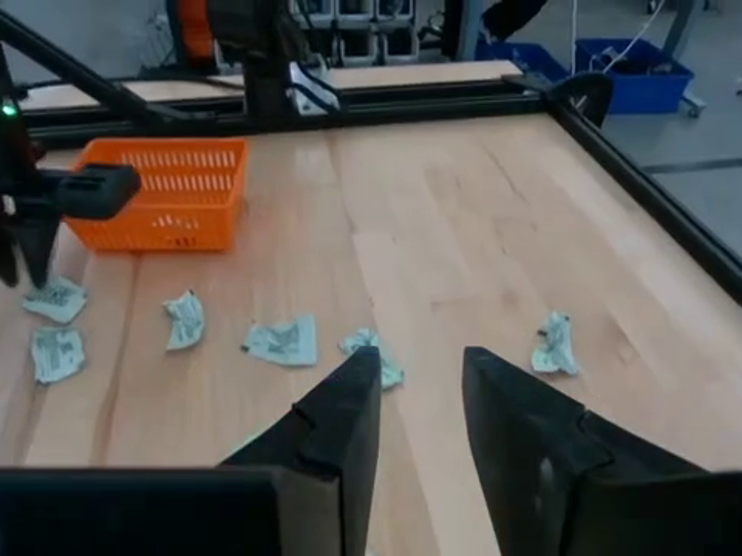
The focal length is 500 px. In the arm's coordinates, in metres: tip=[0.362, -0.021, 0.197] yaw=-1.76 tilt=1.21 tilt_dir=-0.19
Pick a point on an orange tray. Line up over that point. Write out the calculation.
Orange tray: pixel (176, 216)
Going straight down, the gripper lands: below the picture
Error right in the picture ~ -0.172 m
Error up in the picture ~ 0.276 m
Picture right, in the arm's axes = (cos(yaw), sin(yaw)) = (cos(-1.76), sin(-1.76)) = (-0.188, -0.982)
Picture up, in the arm's axes = (-sin(yaw), cos(yaw)) = (0.982, -0.188)
Move = error right * picture right + error up * picture up = -0.172 * (-0.188, -0.982) + 0.276 * (0.982, -0.188) = (0.303, 0.117) m
New position = tip + move = (0.362, -0.021) + (0.303, 0.117) = (0.665, 0.096) m
Length of the move = sqrt(0.303**2 + 0.117**2) = 0.325 m
Lined up before the move (within 0.02 m)? 0.325 >= 0.02, so no
